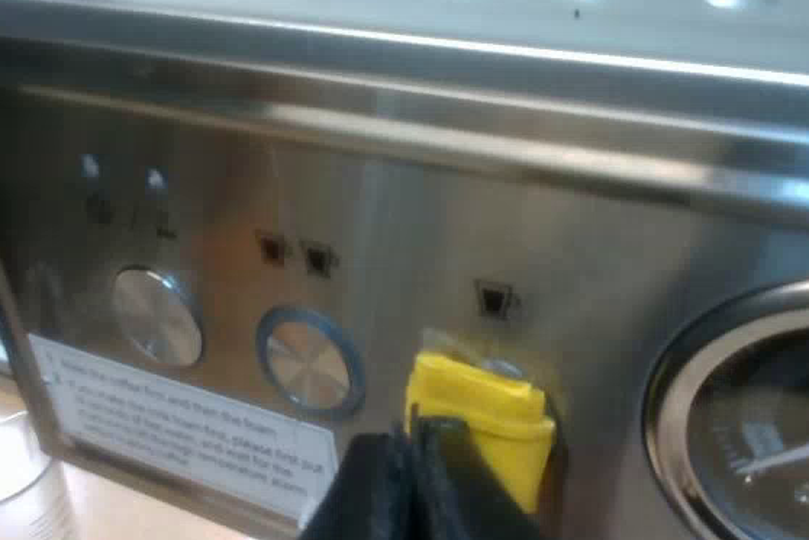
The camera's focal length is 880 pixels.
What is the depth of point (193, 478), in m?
0.17
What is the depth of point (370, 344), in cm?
12.8
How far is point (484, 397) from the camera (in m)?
0.12
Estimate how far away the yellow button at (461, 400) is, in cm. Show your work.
Real size ≈ 2.2 cm
Edges: (414, 366), (547, 461)
Size in the image = √((547 - 414)² + (461 - 366)²) = 163 px
Distance from the camera = focal length · real size / size in the image = 880 · 2.2 / 163 = 11.9 cm
